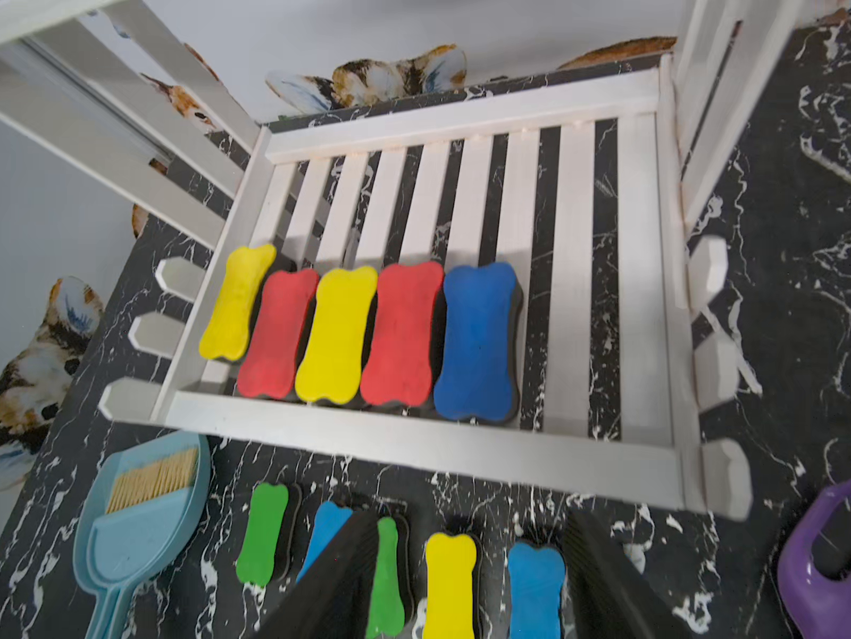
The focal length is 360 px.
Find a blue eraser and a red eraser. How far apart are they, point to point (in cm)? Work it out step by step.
Blue eraser: at (474, 389), depth ≈ 15.6 cm
Red eraser: at (265, 374), depth ≈ 19.2 cm
Gap in the image plane ≈ 11.1 cm
Depth gap = 19.2 - 15.6 = 3.6 cm
Straight-line distance = sqrt(gap in the image plane^2 + depth gap^2) = sqrt(11.1^2 + 3.6^2) = 11.7 cm
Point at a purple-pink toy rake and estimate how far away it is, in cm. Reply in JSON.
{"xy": [825, 604], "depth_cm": 20.6}
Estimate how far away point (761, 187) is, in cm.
30.3
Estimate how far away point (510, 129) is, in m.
0.23
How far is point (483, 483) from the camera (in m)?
0.29
